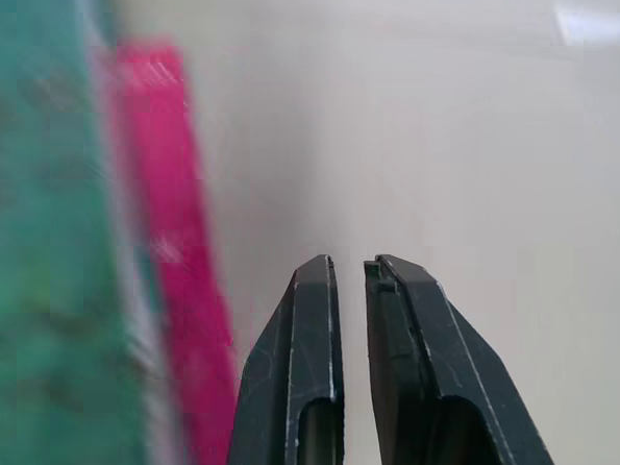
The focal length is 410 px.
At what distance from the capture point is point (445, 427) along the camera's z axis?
2.35 inches

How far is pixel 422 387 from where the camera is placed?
0.06 m

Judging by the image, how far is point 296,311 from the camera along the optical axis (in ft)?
0.23

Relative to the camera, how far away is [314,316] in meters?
0.07

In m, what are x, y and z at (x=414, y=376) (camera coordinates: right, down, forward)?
(0.016, 0.022, 0.062)

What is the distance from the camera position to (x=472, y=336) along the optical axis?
0.07 meters

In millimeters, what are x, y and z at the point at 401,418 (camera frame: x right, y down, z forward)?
(14, 28, 62)

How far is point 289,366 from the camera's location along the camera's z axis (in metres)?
0.06

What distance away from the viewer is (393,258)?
0.290ft

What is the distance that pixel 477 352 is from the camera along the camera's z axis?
63mm

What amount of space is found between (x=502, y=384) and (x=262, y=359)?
0.119 ft

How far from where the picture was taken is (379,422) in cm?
7.4

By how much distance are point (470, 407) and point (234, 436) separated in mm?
33

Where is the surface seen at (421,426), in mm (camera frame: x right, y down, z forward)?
(17, 29, 61)

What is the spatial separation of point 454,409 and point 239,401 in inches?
1.22
